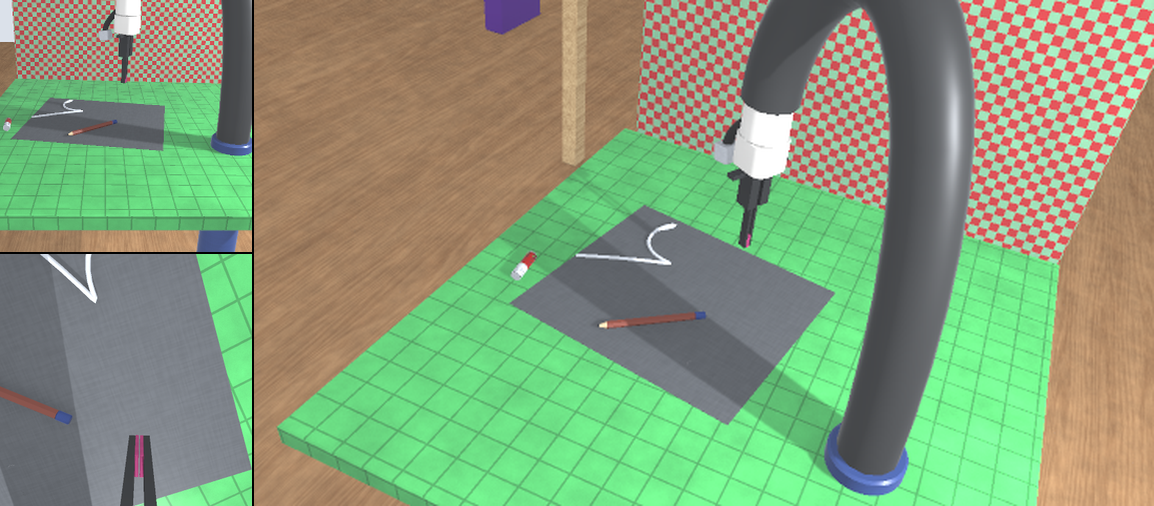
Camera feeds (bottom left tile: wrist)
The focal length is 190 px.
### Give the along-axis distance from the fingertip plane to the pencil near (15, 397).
7.2cm

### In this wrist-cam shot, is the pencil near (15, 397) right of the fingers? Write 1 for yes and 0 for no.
0

